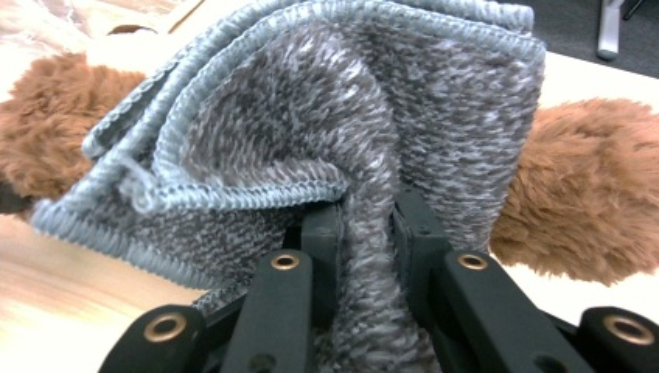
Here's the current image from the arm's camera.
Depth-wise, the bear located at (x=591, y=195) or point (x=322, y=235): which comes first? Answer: Point (x=322, y=235)
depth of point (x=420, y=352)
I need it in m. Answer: 0.075 meters
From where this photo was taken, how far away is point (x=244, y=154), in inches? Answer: 3.3 inches
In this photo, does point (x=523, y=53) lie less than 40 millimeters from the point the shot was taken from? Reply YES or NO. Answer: NO
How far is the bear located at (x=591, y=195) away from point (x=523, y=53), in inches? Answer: 2.8 inches
